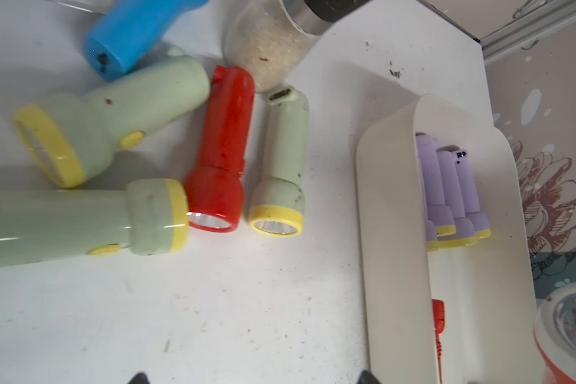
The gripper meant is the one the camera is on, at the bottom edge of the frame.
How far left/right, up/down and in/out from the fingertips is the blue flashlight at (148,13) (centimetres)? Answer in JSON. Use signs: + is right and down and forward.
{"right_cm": -7, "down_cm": -11, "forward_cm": 17}
